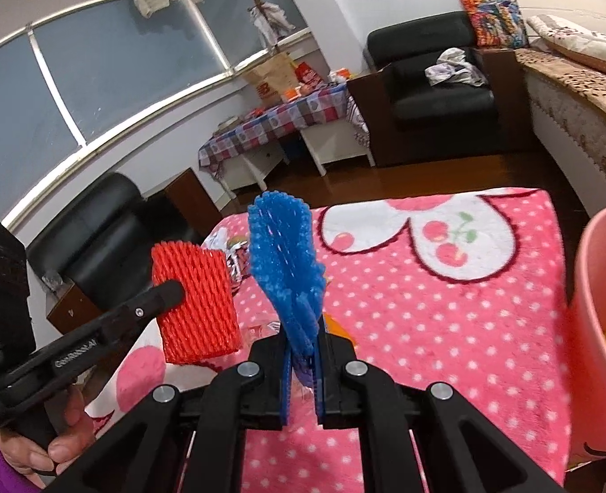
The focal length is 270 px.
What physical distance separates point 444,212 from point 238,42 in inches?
102.98

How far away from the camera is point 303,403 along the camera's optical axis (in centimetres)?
19.5

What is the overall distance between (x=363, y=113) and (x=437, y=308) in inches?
52.61

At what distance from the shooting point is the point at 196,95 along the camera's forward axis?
1921 millimetres

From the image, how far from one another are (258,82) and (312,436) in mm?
2041

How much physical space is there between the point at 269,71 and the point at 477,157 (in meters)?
1.453

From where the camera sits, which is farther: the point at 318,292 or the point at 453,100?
the point at 453,100

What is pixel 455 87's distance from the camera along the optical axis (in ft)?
3.452

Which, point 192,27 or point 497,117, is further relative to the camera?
point 192,27

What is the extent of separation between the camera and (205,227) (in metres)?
1.193

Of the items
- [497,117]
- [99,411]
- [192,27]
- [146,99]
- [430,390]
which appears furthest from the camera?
[192,27]

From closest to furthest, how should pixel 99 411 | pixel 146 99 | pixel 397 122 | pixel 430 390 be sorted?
pixel 430 390 < pixel 99 411 < pixel 397 122 < pixel 146 99

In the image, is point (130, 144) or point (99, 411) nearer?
point (99, 411)

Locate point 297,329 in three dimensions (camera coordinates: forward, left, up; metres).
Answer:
(0.082, 0.002, -0.026)

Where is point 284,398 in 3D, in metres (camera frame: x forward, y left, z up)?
(0.070, 0.005, -0.043)

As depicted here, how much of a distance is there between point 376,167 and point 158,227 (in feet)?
4.121

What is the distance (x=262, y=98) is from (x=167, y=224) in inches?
47.60

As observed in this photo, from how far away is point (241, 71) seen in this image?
2.156 meters

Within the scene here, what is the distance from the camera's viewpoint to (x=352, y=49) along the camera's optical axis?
155.7 cm

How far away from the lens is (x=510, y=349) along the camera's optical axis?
14.5cm

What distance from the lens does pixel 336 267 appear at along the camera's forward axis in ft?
0.989

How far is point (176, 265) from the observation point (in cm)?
18.9

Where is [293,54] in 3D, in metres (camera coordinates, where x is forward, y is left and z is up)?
(1.812, 0.075, 1.544)
